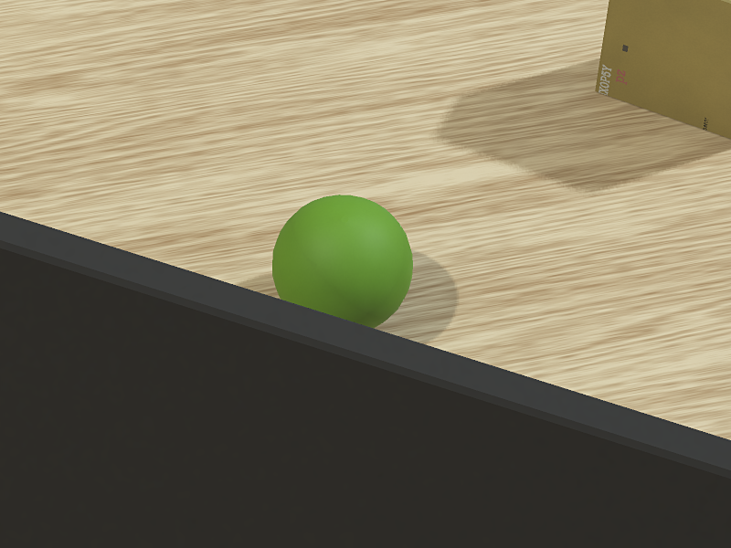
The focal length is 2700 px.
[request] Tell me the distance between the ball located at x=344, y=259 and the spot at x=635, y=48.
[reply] 0.185 meters
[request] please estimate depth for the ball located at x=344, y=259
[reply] 1.058 meters
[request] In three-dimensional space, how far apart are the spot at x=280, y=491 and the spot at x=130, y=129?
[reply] 0.656 meters
